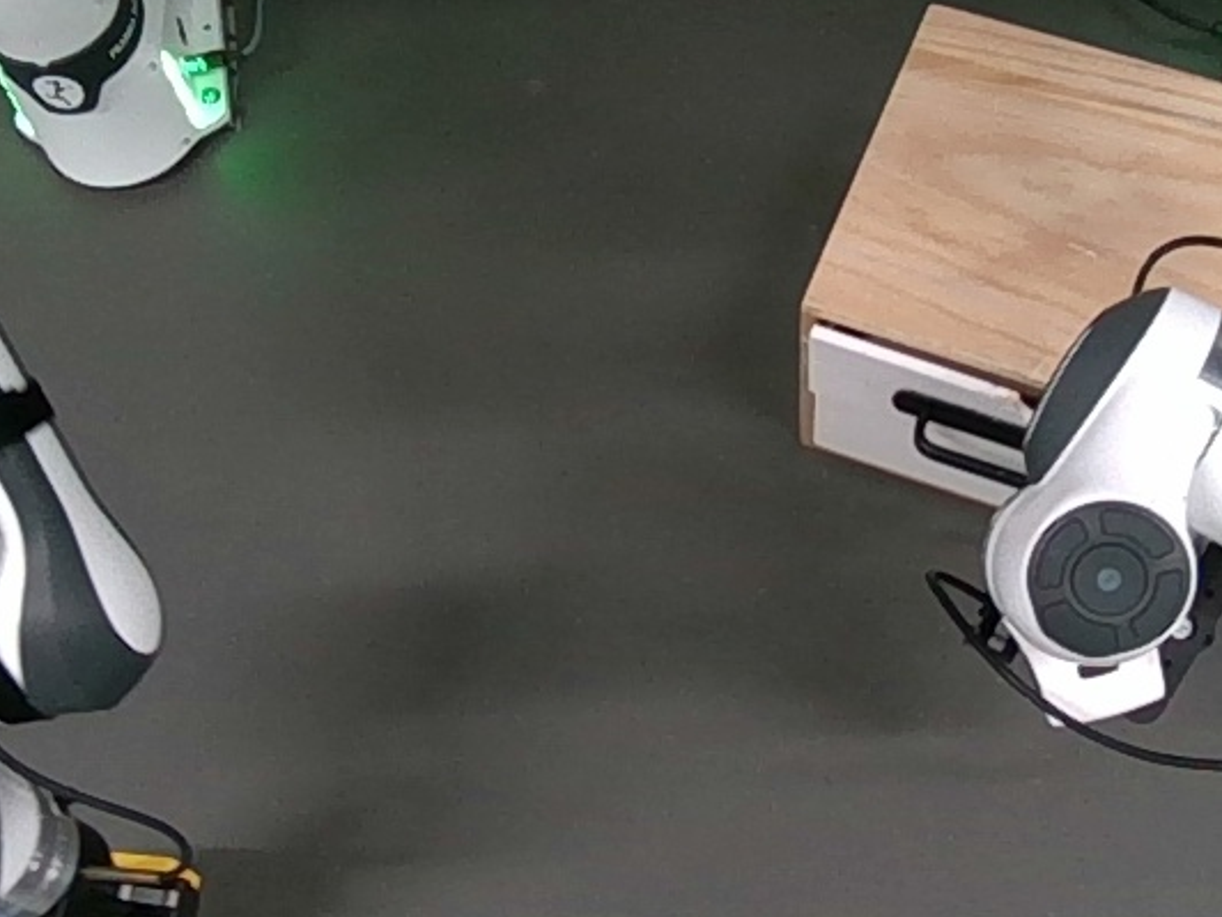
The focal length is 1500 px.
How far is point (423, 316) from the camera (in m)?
1.214
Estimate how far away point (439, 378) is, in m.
1.192
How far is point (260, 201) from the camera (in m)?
1.260
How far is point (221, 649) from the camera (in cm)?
111.7
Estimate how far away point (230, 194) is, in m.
1.263
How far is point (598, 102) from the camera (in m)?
1.265
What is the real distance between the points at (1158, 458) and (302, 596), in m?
0.701
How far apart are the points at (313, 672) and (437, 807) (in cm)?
14.3
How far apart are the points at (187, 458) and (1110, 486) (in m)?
0.793
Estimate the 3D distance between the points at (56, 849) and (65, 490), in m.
0.197
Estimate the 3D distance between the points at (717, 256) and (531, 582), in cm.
31.1
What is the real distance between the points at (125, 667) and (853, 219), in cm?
53.4
